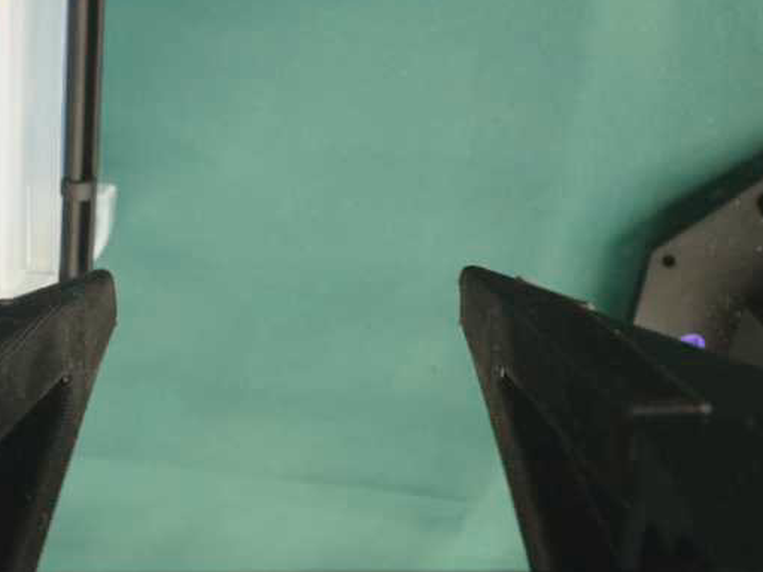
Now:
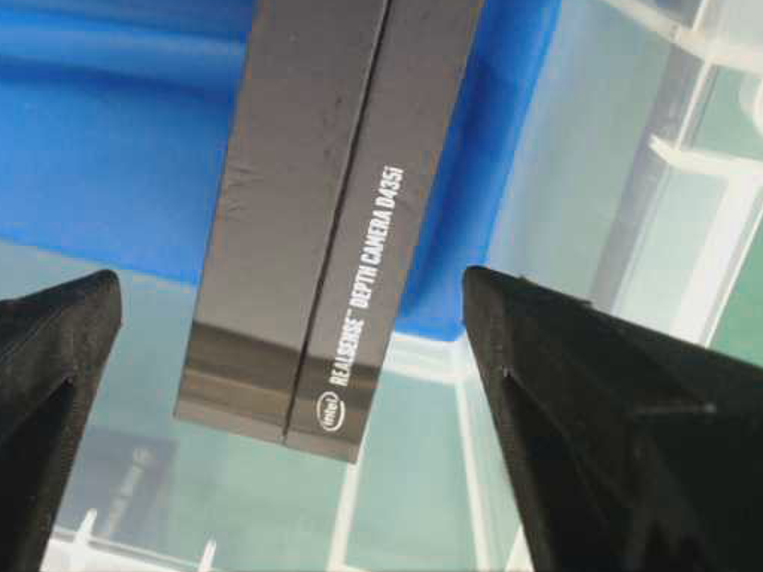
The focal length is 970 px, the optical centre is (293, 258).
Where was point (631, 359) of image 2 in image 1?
on the gripper
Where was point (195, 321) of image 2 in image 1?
out of view
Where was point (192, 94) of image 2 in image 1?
out of view
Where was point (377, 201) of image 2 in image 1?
out of view
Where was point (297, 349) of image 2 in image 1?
out of view
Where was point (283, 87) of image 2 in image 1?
out of view
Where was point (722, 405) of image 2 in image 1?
on the gripper
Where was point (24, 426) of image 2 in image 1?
on the gripper
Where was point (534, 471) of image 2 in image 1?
on the gripper
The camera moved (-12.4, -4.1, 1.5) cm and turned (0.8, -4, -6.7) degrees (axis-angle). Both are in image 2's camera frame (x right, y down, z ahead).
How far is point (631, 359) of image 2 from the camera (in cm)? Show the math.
Match in image 1: it moves with the camera, so can't triangulate
Depth ≈ 10.7 cm
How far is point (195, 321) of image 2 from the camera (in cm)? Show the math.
Match in image 1: out of view, so can't triangulate
Depth ≈ 26.0 cm
